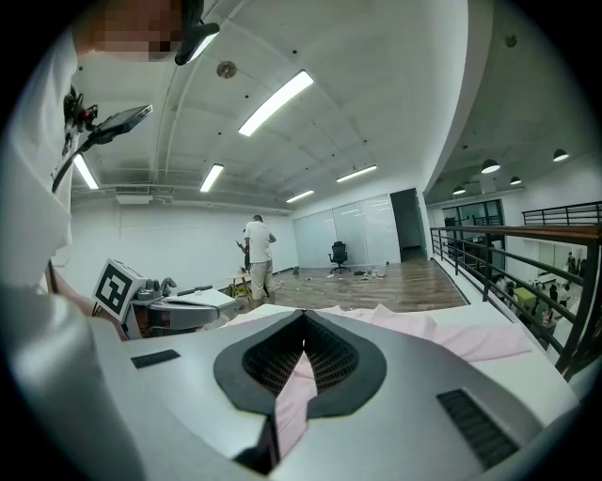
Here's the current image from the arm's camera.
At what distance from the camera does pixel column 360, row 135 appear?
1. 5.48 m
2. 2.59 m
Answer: 2
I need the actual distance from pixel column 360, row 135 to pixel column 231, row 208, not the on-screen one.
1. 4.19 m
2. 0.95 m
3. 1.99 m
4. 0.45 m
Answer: 1
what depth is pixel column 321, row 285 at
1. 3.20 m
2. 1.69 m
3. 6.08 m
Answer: 1
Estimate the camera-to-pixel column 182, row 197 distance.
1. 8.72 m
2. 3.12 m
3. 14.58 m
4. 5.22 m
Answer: 2
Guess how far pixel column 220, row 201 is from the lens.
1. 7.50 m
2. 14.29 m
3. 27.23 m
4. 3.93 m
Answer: 4
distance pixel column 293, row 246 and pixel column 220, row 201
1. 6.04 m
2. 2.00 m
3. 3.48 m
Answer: 3
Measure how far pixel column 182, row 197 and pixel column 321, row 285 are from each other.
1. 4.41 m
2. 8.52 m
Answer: 1
